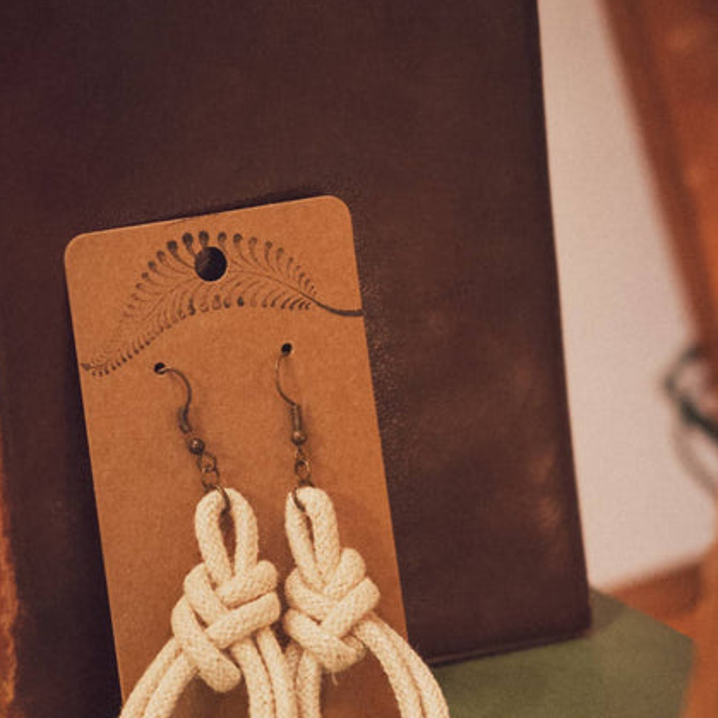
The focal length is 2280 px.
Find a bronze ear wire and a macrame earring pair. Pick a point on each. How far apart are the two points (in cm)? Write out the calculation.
Bronze ear wire: at (295, 429), depth ≈ 41.0 cm
Macrame earring pair: at (271, 674), depth ≈ 38.6 cm
Difference across the image ≈ 4.3 cm
Depth difference = 41.0 − 38.6 = 2.4 cm
Total distance = √(difference across the image² + depth difference²) = √(4.3² + 2.4²) = 4.9 cm
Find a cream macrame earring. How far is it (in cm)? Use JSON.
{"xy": [220, 658], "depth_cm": 38.5}
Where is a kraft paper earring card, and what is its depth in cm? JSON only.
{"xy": [235, 413], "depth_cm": 40.7}
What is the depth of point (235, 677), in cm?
38.7
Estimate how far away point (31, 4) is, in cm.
38.7
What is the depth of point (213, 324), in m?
0.405
